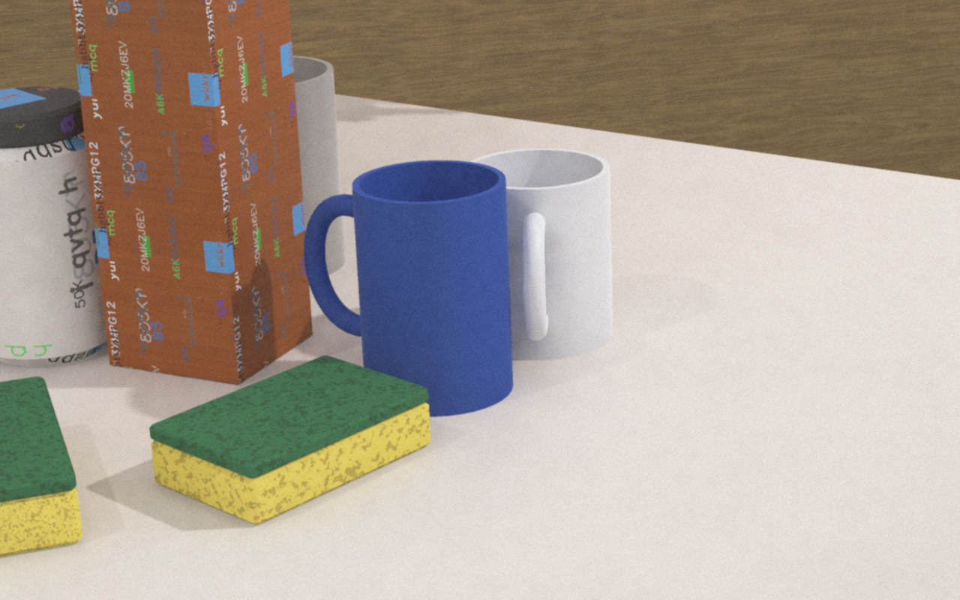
**how big is the sponge seen at (289, 437) lengthwise**
11.3 cm

**Say which is more distant from the camera: the mug seen at (557, 250) or the sponge seen at (289, 437).**
the mug

